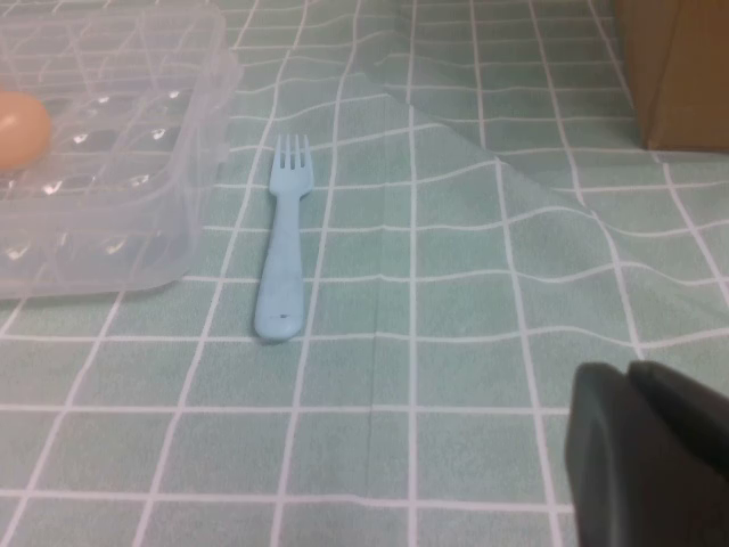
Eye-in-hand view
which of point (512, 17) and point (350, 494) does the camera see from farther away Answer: point (512, 17)
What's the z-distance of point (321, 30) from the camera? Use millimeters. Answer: 546 mm
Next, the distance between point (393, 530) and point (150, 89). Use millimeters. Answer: 356 mm
